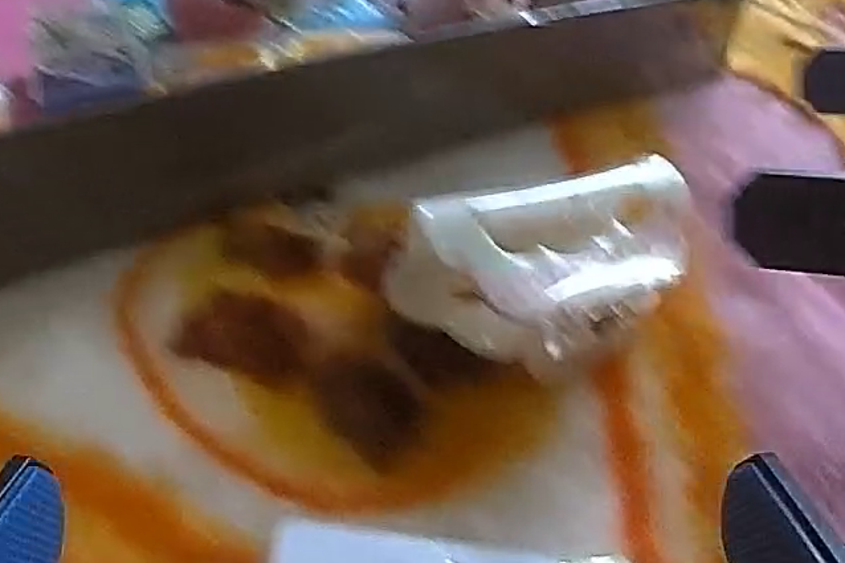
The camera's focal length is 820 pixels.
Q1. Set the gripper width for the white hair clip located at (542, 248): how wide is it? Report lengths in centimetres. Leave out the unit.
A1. 4.2

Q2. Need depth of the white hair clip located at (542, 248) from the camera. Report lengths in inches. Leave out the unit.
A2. 6.8

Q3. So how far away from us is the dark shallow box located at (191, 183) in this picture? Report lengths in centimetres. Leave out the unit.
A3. 18.7

